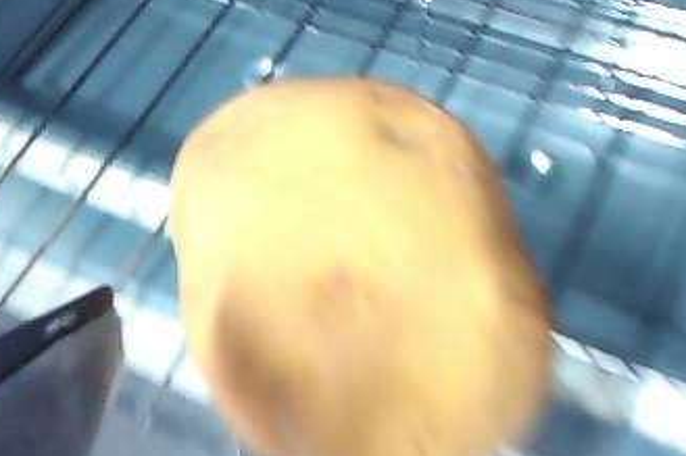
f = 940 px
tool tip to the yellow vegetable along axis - 0.009 m
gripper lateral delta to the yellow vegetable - Left 0.013 m
